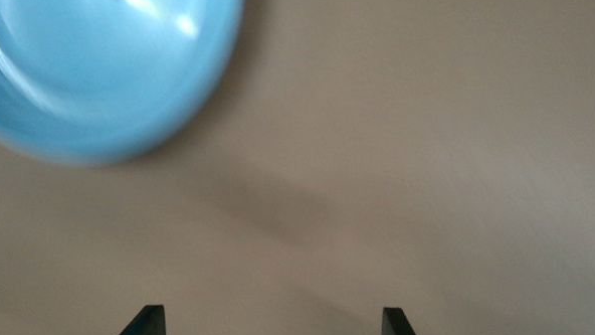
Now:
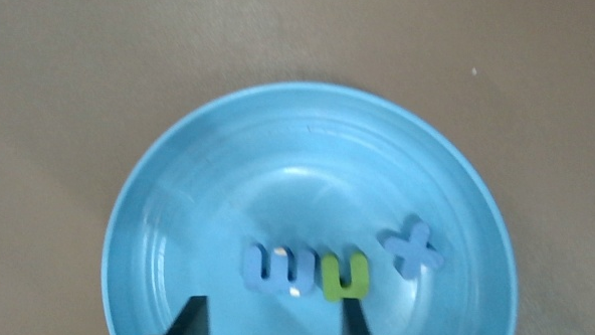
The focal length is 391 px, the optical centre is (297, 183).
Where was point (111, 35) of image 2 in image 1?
out of view
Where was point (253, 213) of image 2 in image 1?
out of view
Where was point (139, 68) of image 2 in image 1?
out of view
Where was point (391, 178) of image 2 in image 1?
out of view
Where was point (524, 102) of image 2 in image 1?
out of view
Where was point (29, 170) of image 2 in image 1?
out of view
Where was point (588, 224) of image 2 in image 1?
out of view
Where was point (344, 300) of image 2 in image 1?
on the gripper
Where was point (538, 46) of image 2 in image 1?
out of view
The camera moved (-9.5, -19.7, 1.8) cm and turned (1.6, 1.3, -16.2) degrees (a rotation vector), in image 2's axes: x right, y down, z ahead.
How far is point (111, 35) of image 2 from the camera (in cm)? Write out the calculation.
Same point in image 1: out of view, so can't triangulate
Depth ~ 21.3 cm
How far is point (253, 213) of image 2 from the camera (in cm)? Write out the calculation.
Same point in image 1: out of view, so can't triangulate
Depth ~ 20.7 cm
